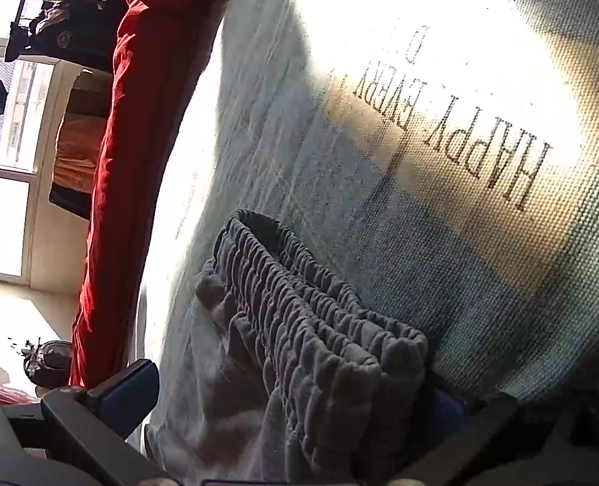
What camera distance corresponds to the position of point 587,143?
0.285 feet

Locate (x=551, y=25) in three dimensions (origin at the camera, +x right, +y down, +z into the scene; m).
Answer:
(0.074, -0.065, 0.097)

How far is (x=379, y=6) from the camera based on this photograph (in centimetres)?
18.4

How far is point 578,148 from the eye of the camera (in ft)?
0.293

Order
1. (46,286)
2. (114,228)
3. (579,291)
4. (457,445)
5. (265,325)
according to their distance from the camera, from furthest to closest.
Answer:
(46,286), (114,228), (265,325), (579,291), (457,445)

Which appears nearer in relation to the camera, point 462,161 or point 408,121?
point 462,161

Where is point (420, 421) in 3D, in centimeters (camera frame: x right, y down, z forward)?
(3.4, 4.9, 10.7)

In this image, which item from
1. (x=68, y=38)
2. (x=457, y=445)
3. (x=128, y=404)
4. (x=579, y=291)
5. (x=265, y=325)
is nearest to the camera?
(x=457, y=445)

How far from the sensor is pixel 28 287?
252.0 centimetres

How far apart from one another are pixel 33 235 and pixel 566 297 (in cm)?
289.8

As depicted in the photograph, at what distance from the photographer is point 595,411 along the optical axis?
0.068 metres

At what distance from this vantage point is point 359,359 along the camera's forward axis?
0.106 metres

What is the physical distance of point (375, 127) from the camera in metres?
0.172

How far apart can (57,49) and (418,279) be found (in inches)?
65.14

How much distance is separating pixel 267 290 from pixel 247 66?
28.2 cm

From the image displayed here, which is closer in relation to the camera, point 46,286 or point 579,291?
point 579,291

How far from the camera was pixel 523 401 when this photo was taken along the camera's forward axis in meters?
0.093

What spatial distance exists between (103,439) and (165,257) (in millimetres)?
483

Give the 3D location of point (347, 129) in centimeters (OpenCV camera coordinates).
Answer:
(2.2, -5.3, 19.2)

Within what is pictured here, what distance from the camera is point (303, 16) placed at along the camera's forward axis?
271 mm

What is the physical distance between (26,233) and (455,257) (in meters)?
2.874

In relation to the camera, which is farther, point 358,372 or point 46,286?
point 46,286

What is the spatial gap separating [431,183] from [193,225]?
1.035 ft
